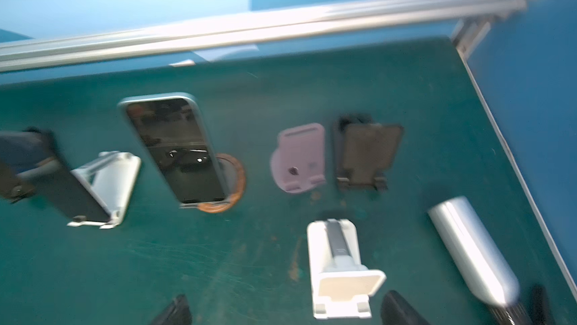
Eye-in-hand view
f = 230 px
Turning the photo upside down by spinning it 180 degrees, on which side would the black phone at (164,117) appear, right or left?
a: left
b: right
Answer: b
If the camera pans steadily, which direction, left or right, keeps the black phone in view the longest?
a: left
b: right
Answer: a
